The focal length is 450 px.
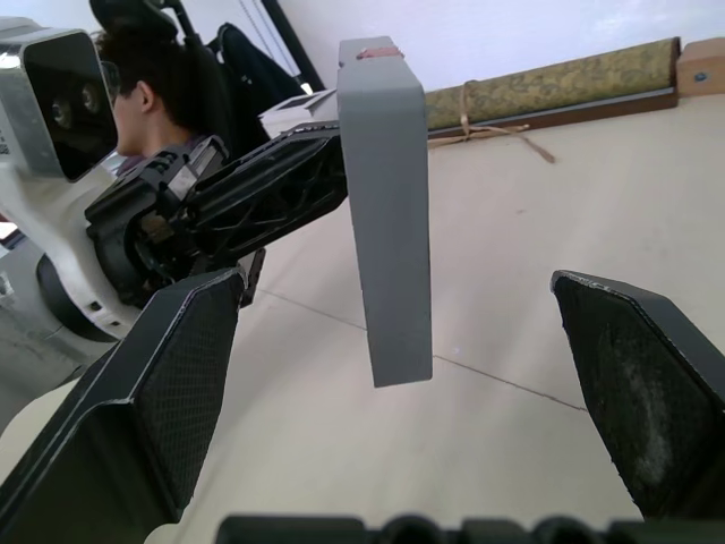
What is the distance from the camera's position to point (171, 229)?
5.68 inches

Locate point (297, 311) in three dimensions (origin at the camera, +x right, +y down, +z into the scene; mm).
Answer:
(-62, 37, 422)

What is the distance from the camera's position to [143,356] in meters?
0.064

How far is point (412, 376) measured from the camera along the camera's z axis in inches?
4.44

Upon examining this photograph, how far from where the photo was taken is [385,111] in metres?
0.077

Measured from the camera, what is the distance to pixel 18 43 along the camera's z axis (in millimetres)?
121

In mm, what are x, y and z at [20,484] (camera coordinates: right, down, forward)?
(-41, 25, 52)

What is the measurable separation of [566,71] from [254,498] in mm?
473

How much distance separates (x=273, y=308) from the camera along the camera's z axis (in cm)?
44.4

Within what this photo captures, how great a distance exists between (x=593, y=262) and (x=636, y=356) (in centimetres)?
25.1

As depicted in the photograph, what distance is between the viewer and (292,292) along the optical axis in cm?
45.1

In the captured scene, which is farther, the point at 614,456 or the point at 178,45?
the point at 178,45

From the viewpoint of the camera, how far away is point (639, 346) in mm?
71

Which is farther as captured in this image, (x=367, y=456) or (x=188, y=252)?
(x=367, y=456)

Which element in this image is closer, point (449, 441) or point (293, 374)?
point (449, 441)

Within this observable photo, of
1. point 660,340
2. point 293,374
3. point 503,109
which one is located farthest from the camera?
point 503,109

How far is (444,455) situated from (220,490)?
0.527 feet

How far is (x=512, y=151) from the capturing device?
462 millimetres

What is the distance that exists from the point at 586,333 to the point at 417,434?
19.7 centimetres

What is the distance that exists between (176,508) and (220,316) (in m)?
0.034

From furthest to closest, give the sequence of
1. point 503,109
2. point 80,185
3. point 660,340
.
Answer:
1. point 503,109
2. point 80,185
3. point 660,340

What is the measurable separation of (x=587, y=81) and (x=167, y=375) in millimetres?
491

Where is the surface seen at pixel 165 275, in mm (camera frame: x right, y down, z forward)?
(-65, 2, 147)
